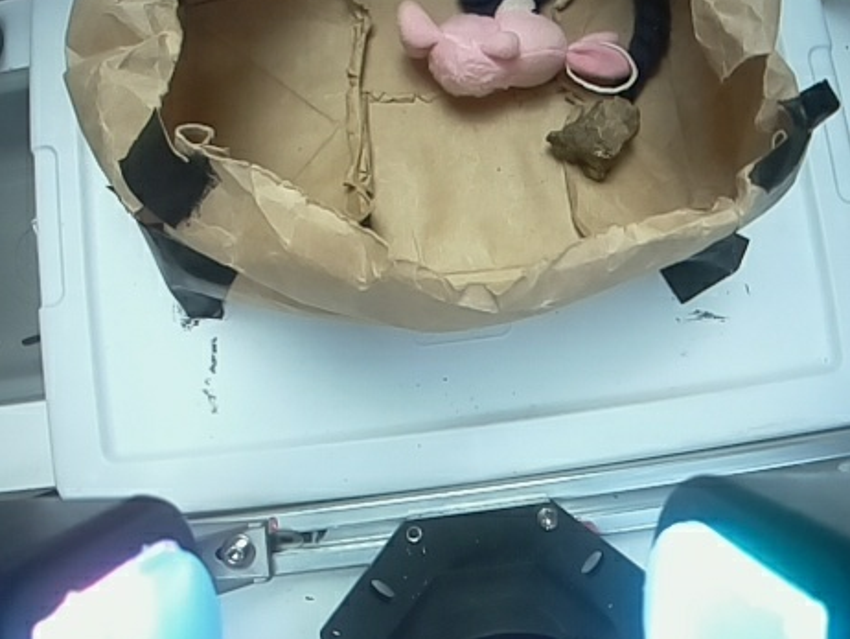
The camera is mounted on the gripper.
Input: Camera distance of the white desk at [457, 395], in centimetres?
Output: Looks like 28.4 cm.
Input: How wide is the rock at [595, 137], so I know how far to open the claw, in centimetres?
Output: My estimate is 2.6 cm.
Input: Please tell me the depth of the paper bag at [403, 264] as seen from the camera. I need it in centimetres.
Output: It's 15.7 cm away.
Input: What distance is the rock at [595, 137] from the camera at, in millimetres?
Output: 266 mm or so.
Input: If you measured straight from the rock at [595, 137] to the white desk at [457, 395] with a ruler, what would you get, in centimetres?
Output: I'd say 13.2 cm.
